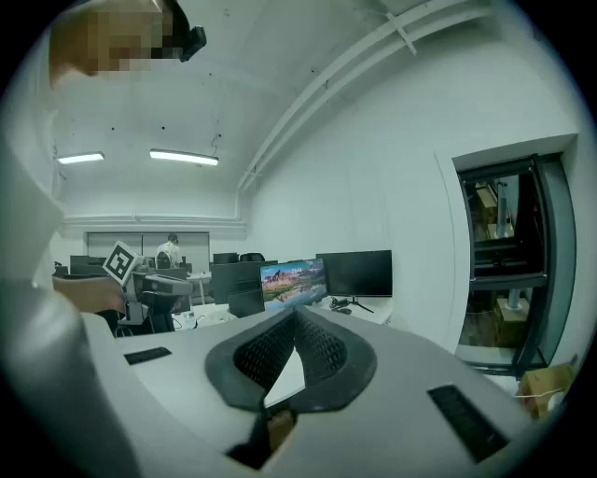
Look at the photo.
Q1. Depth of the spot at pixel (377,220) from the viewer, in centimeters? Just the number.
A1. 107.3

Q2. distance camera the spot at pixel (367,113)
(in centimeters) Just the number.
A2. 103.4

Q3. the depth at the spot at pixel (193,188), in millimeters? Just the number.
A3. 2723

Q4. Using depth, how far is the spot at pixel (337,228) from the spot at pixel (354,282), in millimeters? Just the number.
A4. 597

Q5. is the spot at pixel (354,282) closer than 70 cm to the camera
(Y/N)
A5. N

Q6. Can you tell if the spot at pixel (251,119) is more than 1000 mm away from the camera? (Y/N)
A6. Y

